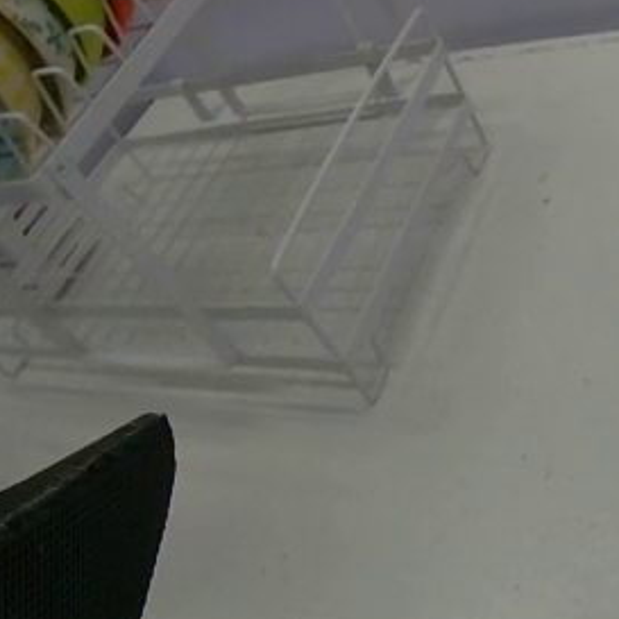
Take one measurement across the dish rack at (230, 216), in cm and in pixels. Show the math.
Real size ≈ 28.1 cm
Edge pixels: (73, 37), (350, 387)
Size in the image = √((350 − 73)² + (387 − 37)²) = 446 px
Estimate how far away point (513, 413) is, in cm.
54.6
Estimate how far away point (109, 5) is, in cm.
52.3
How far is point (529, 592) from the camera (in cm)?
46.7
